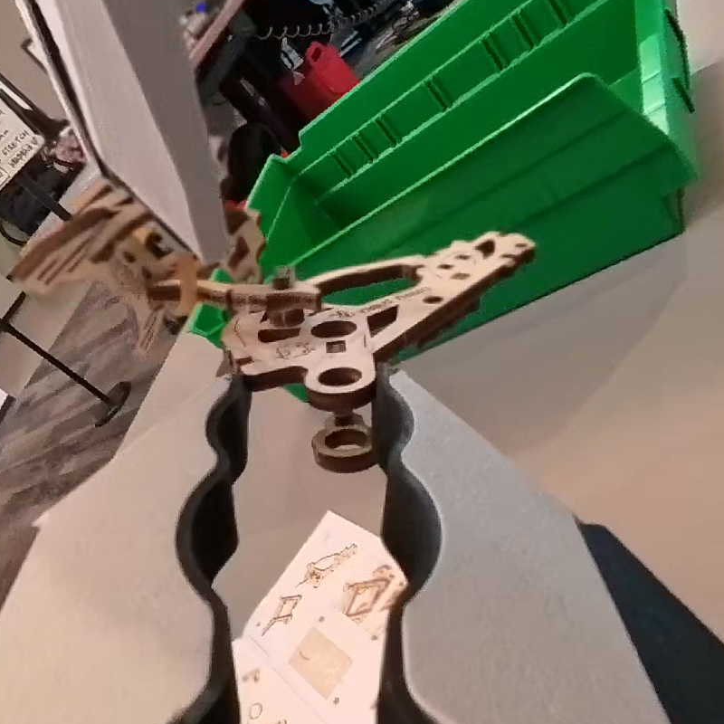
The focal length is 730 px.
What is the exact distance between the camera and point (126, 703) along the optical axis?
0.066 m

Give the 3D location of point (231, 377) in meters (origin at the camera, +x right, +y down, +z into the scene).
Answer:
(-0.024, 0.004, 0.127)

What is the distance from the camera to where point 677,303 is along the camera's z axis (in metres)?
0.350

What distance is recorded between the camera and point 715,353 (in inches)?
12.44

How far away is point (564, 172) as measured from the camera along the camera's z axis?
35.9cm

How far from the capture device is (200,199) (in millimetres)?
125

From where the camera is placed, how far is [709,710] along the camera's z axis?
0.226 feet

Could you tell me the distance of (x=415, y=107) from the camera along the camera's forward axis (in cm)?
56.3

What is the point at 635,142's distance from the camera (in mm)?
343

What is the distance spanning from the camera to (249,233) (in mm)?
149
